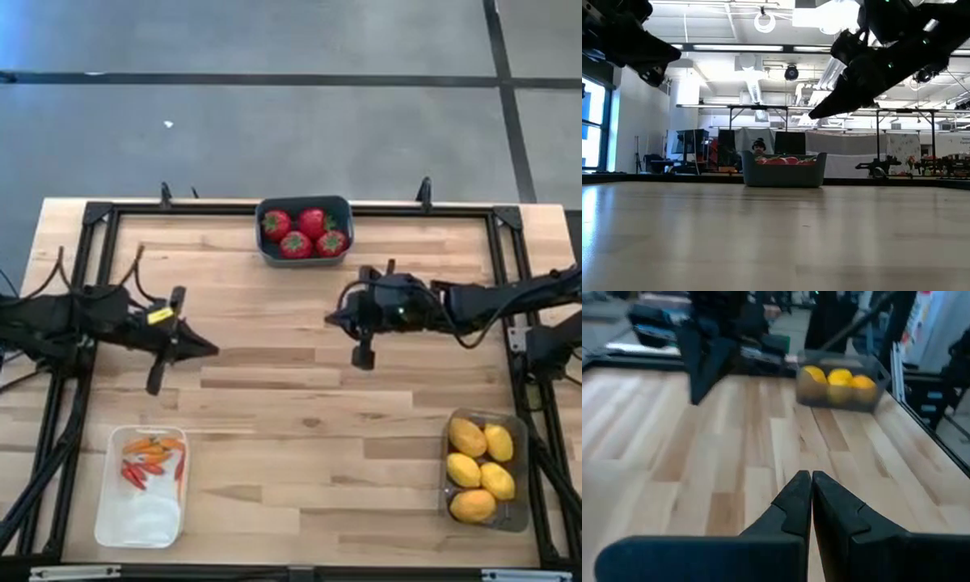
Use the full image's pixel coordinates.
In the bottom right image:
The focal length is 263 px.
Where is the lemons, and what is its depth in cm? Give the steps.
Position in the image: (838, 377)
Edges: (828, 377), (852, 377)
Size in pixels = 852 - 828 = 24 px
Real size ≈ 5.7 cm
Depth = focal length · real size / size in pixels = 263 · 5.7 / 24 = 62.5 cm
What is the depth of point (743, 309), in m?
0.316
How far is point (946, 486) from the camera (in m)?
0.400
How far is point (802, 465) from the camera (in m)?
0.407
